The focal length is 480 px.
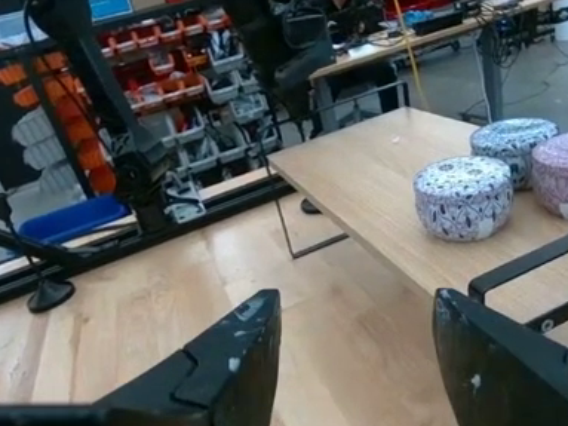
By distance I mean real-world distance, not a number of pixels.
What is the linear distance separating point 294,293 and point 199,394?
1.686 ft

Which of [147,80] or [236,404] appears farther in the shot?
[147,80]

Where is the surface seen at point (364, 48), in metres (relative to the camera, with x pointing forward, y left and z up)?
(2.542, -0.428, 0.872)

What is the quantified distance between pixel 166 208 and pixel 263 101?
1684mm

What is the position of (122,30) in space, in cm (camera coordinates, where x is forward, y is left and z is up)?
(221.4, 72.7, 82.3)

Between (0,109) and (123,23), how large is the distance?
2.22 metres

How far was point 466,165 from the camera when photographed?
0.32m

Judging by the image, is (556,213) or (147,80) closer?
(556,213)

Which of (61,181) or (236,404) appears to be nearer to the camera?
(236,404)

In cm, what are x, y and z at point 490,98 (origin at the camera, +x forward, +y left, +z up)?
(305.6, -134.0, 74.0)

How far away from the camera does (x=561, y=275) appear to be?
25.1 centimetres

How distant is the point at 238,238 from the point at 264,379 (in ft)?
2.16

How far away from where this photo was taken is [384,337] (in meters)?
0.46

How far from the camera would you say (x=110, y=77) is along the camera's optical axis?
2.368ft

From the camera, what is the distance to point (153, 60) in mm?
2286

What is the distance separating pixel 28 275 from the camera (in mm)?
777

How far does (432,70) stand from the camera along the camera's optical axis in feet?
15.80

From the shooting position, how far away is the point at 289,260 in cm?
63.9

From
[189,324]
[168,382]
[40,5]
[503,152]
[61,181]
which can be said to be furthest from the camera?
[61,181]

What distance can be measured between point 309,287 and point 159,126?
6.372ft

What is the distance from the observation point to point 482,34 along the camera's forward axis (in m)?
2.79

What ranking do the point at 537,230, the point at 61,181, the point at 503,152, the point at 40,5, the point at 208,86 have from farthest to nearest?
the point at 61,181 → the point at 208,86 → the point at 40,5 → the point at 503,152 → the point at 537,230

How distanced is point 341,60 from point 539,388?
2.48 m
